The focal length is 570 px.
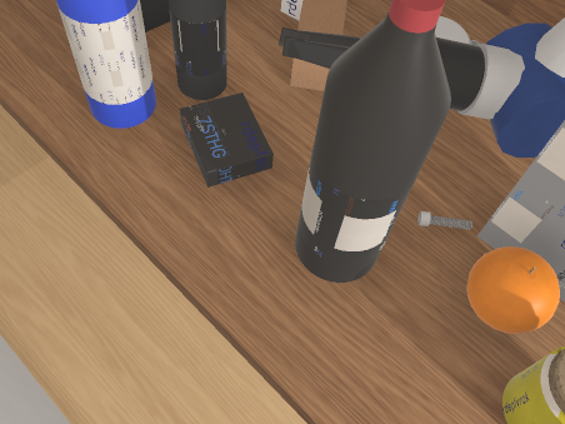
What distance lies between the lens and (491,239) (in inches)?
23.67

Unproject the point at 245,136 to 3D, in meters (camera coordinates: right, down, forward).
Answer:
(-0.040, -0.082, 0.626)

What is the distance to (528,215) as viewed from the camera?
0.543 metres

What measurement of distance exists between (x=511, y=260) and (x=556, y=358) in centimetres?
10.0

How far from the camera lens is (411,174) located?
1.407 feet

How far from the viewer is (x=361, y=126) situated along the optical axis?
378 mm

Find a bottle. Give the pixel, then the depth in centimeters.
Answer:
[196,4], 56.8 centimeters

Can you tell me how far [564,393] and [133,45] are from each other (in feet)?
1.608

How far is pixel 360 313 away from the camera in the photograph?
56.0 centimetres

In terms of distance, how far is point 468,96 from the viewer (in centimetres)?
57.5

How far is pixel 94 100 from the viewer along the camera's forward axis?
24.58 inches

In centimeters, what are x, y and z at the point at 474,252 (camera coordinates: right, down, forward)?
(20.4, 4.2, 60.5)

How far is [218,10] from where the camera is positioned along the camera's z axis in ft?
1.925

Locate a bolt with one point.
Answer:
(439, 220)
